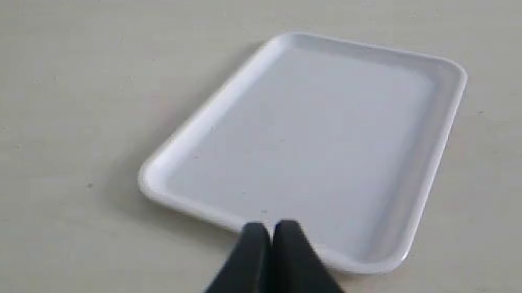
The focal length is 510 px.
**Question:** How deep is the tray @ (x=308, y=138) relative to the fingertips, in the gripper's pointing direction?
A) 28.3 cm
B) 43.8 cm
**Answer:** A)

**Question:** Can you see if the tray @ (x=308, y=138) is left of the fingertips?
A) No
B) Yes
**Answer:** A)

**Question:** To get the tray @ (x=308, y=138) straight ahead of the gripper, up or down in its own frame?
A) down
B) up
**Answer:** A)

